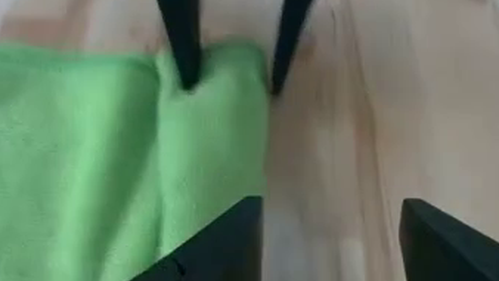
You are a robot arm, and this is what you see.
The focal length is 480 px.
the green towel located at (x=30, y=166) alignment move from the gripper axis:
Left by 4.7 inches, then down by 0.8 inches
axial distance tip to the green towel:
3.2 inches
